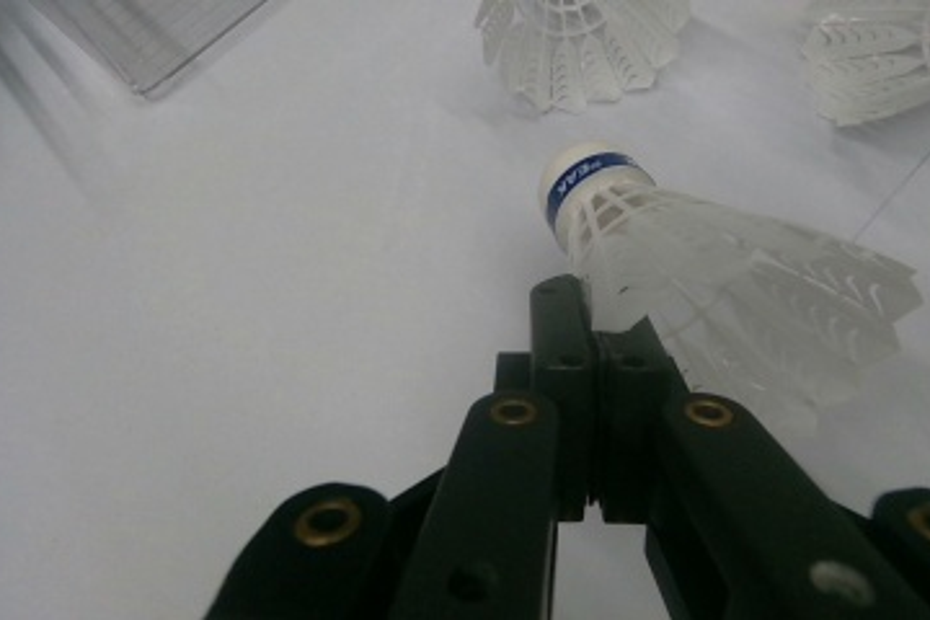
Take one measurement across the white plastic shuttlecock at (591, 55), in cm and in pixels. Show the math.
Real span ≈ 6.2 cm
Edge pixels: (484, 55), (675, 55)
Span in pixels = 675 − 484 = 191 px
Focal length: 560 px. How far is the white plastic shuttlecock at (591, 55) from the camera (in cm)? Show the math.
Distance from the camera = focal length × real span / span in pixels = 560 × 6.2 / 191 = 18.2 cm
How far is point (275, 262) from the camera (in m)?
0.186
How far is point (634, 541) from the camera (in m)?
0.132
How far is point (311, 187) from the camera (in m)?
0.196
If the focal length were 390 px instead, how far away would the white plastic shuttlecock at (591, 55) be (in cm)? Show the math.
Distance from the camera = focal length × real span / span in pixels = 390 × 6.2 / 191 = 12.7 cm
